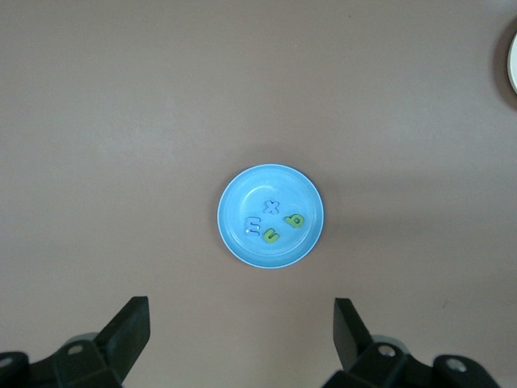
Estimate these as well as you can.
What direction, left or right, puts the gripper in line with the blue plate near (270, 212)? right
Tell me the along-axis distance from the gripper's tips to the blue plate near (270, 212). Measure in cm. approx. 44.6 centimeters
